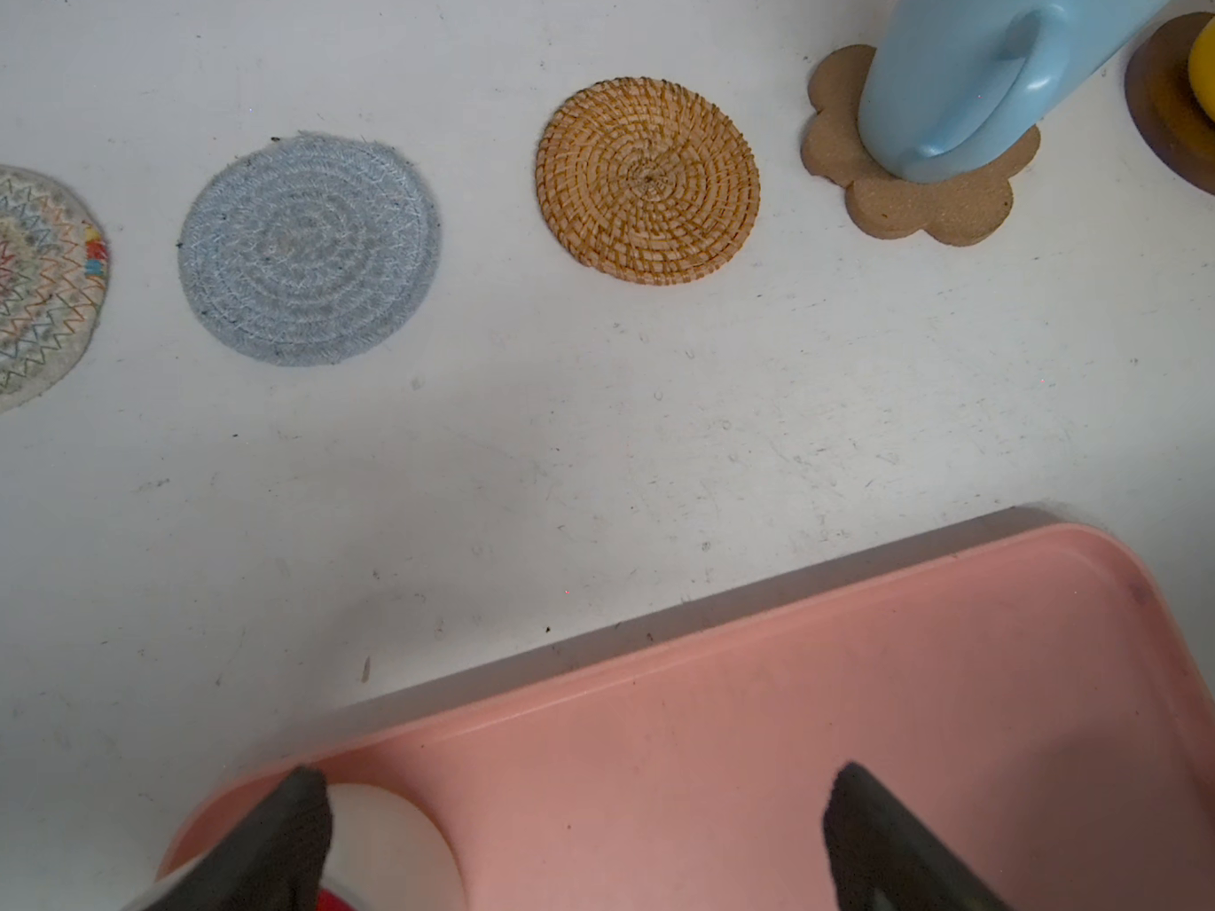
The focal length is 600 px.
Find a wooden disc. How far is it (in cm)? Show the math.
Pixel: (644, 162)
Endpoints: (536, 181), (758, 181)
Span in pixels = 758 - 536 = 222 px
Actual span ≈ 10.7 cm
Distance = focal length × actual span / span in pixels = 600 × 10.7 / 222 = 28.9 cm
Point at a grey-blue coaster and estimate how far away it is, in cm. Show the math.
Pixel: (313, 229)
Endpoints: (189, 303), (431, 199)
Span in pixels = √((431 - 189)² + (303 - 199)²) = 263 px
Actual span ≈ 10.8 cm
Distance = focal length × actual span / span in pixels = 600 × 10.8 / 263 = 24.6 cm
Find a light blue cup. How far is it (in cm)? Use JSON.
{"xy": [1022, 7], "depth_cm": 20.4}
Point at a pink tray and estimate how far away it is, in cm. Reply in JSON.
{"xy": [620, 794], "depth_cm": 21.4}
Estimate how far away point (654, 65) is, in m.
0.307
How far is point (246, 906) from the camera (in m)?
0.072
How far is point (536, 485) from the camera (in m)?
0.244
